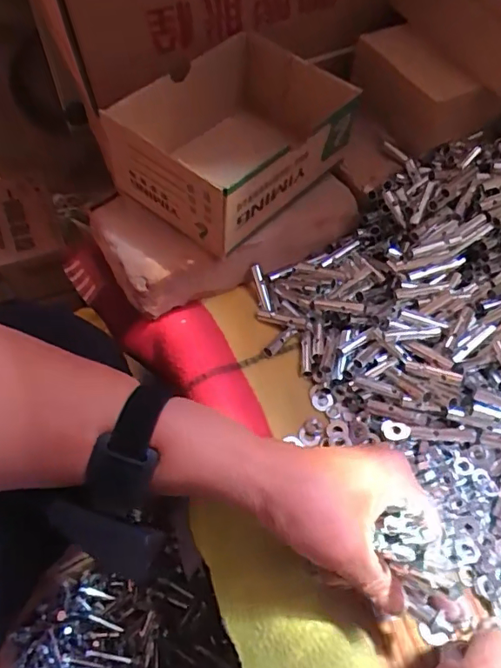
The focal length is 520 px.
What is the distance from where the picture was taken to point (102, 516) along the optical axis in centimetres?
30.7

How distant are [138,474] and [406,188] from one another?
1.172 ft

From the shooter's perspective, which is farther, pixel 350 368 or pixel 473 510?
pixel 350 368

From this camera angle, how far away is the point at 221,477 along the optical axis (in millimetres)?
285

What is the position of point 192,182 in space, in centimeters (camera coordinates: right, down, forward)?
(-4.2, -11.1, 37.9)

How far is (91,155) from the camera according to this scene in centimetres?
96.5

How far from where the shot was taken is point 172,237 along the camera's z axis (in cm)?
44.0

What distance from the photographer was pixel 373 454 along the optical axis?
0.302m

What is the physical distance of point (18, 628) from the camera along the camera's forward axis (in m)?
0.600

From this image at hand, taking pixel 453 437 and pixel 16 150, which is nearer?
pixel 453 437

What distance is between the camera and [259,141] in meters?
0.530

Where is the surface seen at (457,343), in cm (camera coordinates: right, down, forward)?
(16.2, 0.7, 40.2)

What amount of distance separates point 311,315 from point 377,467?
0.189m

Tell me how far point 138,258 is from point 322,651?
12.27 inches

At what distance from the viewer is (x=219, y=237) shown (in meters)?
0.412

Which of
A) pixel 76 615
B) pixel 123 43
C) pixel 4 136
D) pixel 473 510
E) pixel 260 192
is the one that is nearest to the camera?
pixel 473 510

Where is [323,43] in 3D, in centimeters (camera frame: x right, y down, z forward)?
(7.8, -31.4, 55.7)

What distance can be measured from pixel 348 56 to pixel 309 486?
1.598 feet

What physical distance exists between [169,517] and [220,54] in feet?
1.505

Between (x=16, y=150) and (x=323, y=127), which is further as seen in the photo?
(x=16, y=150)

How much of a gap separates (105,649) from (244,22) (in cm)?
65.0

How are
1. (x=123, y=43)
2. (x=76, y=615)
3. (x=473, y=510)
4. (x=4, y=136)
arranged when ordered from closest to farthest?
(x=473, y=510)
(x=123, y=43)
(x=76, y=615)
(x=4, y=136)

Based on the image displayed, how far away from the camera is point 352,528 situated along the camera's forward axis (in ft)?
0.895
